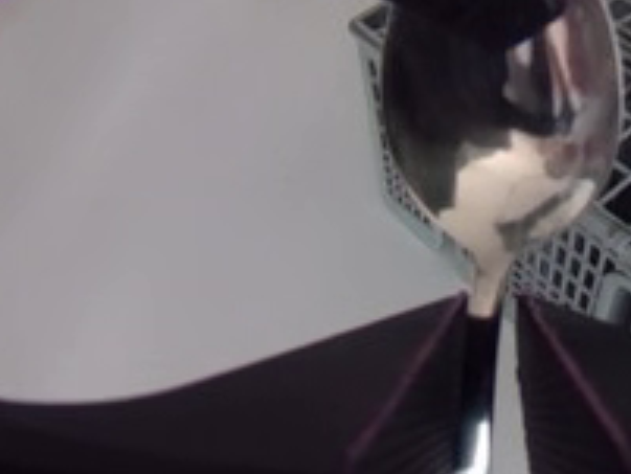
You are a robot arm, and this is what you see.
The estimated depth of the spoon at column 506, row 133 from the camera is 3.6 inches.
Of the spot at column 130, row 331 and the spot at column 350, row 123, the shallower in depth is the spot at column 130, row 331.
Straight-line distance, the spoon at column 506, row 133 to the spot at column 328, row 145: 13.0 inches.
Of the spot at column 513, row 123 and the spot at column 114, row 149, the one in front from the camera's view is the spot at column 513, row 123.
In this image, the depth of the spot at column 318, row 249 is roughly 14.8 inches.
